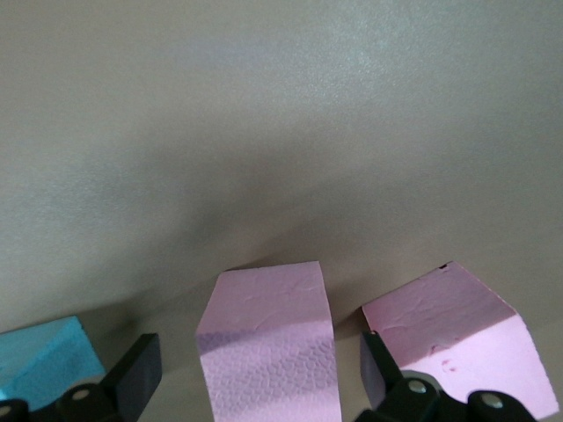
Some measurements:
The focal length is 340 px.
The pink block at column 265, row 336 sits 0.024 m from the gripper's fingertips.
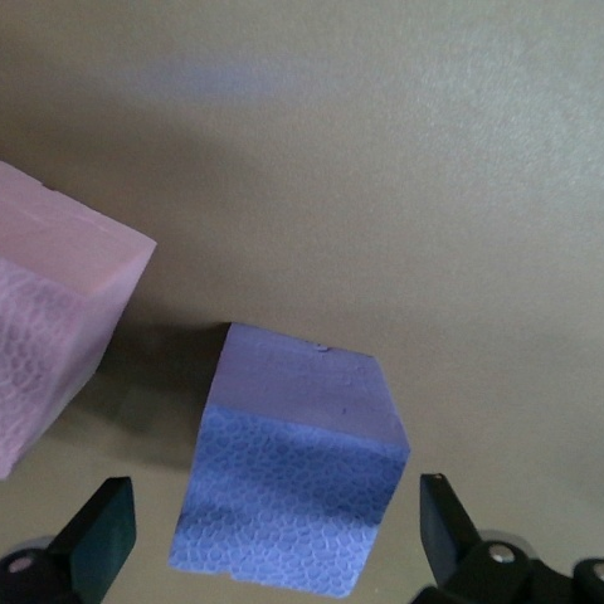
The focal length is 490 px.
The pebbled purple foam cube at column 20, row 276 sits 0.101 m from the gripper's fingertips.
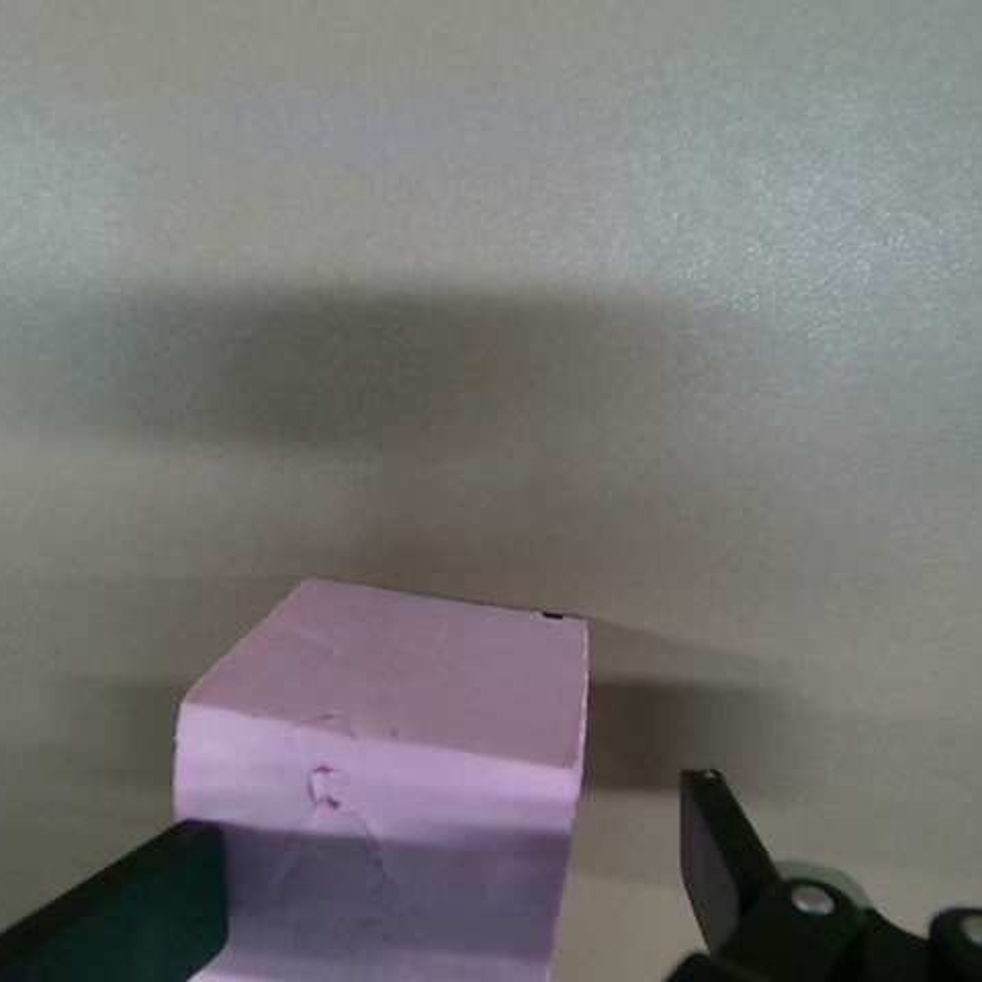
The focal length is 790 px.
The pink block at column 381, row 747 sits 0.051 m from the gripper's fingertips.
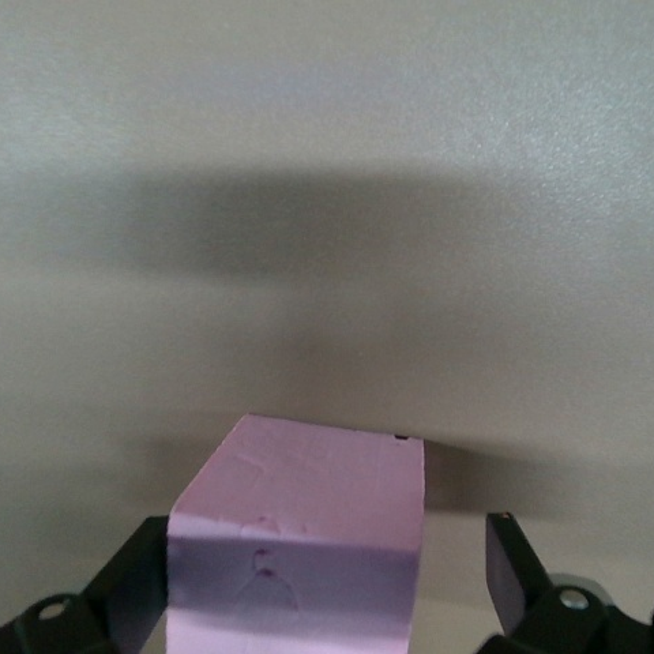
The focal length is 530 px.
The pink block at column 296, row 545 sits 0.042 m from the gripper's fingertips.
